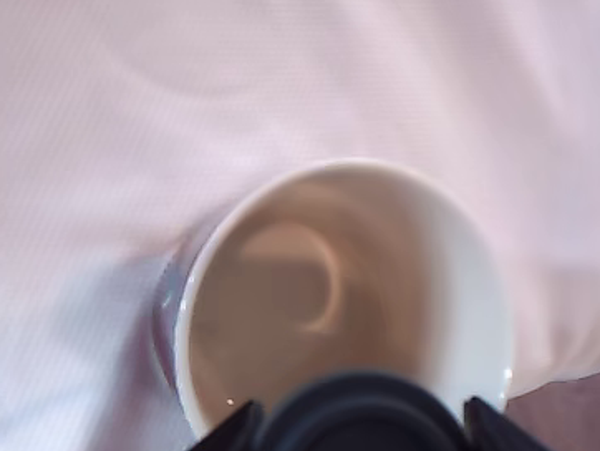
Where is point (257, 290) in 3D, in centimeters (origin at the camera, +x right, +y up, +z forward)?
(-1.3, -2.0, 22.8)

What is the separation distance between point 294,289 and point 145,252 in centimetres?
4.7

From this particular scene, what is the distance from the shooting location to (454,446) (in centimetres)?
10.6

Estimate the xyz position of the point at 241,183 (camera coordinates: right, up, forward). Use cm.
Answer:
(-1.9, 1.4, 24.3)

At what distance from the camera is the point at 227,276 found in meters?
0.23

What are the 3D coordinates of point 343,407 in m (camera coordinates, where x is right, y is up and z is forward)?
(0.006, -0.026, 0.105)

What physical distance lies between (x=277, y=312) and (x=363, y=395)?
0.412 ft

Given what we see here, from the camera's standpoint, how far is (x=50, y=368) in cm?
21.7

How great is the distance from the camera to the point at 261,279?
229mm

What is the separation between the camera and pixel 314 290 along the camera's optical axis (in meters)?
0.23

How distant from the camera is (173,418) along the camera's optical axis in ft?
0.75

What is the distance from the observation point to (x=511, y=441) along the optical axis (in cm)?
10.9

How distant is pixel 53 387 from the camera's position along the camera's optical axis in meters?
0.22

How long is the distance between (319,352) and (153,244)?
61mm

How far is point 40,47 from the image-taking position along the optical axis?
0.22 metres

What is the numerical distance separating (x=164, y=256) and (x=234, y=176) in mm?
34
